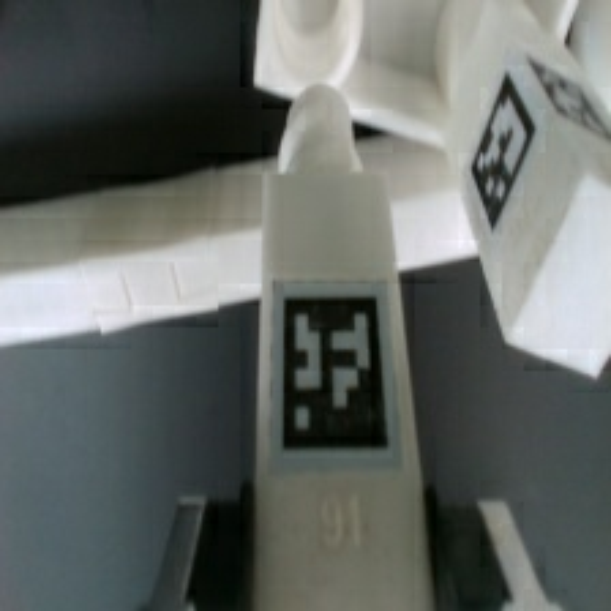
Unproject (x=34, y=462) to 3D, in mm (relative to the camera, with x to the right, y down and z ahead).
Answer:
(-167, 55, 262)

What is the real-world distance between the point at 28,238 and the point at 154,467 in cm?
11.8

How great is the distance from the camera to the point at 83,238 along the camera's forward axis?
177mm

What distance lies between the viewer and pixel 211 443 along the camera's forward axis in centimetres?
26.5

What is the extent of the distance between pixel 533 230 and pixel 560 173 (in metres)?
0.010

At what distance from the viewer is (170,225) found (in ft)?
0.578

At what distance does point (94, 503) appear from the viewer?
0.281 m

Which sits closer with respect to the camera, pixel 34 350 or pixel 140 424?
pixel 34 350

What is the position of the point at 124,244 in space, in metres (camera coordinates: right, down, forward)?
(-0.075, -0.013, 0.173)

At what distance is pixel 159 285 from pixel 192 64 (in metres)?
0.052

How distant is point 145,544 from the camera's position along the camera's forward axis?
303 mm

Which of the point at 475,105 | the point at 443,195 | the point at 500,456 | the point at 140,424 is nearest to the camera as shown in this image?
the point at 475,105

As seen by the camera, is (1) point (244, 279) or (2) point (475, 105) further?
(1) point (244, 279)

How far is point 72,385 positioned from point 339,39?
0.603ft

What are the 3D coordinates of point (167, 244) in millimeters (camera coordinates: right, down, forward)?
(-56, -13, 171)

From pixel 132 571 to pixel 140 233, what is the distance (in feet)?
0.646

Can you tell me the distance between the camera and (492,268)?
121 millimetres

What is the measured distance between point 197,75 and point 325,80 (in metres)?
0.058

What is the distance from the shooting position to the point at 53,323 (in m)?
0.180

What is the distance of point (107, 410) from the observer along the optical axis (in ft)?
0.813

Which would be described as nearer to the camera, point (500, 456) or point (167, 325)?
point (167, 325)

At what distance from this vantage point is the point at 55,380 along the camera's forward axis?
23.6 cm

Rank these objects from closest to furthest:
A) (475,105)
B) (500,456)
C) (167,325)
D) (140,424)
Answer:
(475,105)
(167,325)
(140,424)
(500,456)
